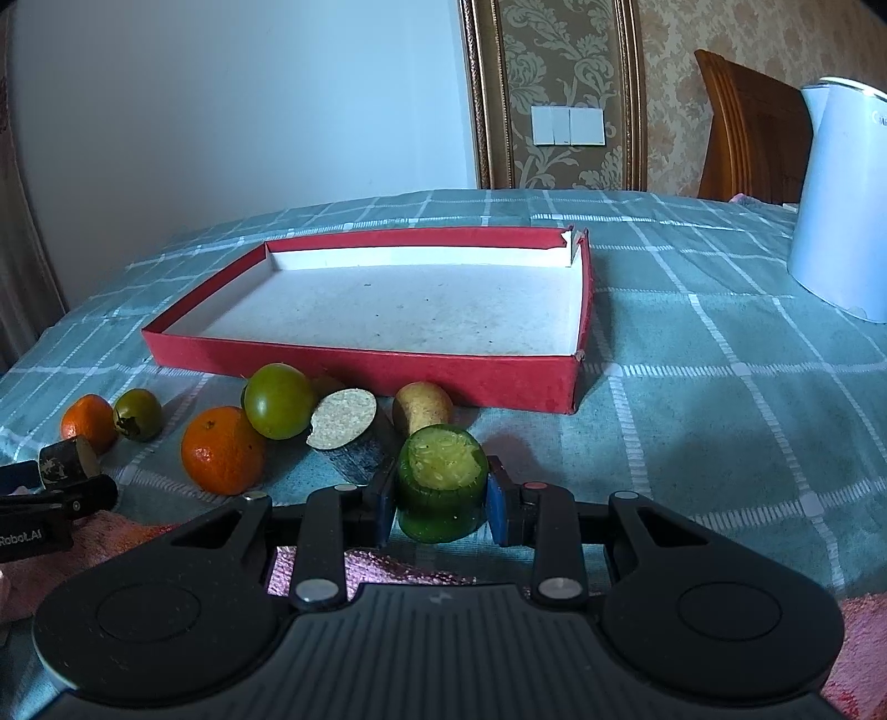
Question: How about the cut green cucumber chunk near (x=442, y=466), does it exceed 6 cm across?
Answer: no

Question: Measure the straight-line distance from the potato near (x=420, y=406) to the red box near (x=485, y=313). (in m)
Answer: ~0.126 m

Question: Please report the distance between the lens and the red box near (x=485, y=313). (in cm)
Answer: ~29.2 cm

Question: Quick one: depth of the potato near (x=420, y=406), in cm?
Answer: ~18.7 cm

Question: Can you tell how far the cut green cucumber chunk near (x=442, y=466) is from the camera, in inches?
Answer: ~5.1 in

